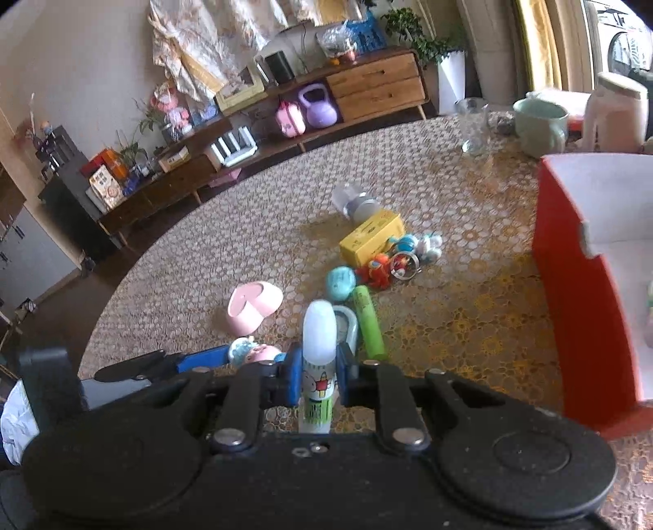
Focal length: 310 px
Q: Is the yellow carton at pixel (368,240) less wide than 50 millimetres? Return a boolean.
A: true
Q: To move the yellow carton at pixel (368,240) onto the spot where the green marker at pixel (363,306) is, which way and how far in camera left/right, up/down and forward/back?
A: 10 millimetres left, 66 millimetres down and 34 millimetres back
